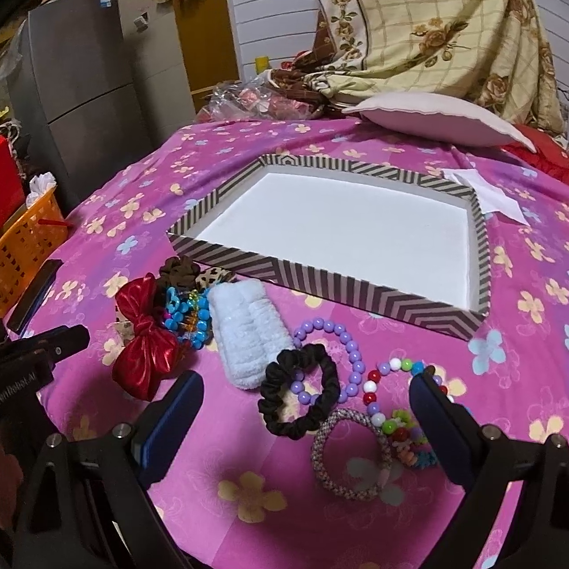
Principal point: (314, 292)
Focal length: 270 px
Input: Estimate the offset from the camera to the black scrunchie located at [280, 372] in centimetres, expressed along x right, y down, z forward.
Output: (-1.5, 4.7, 17.0)
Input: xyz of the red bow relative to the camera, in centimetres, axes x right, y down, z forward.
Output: (-12.3, 4.6, 19.0)
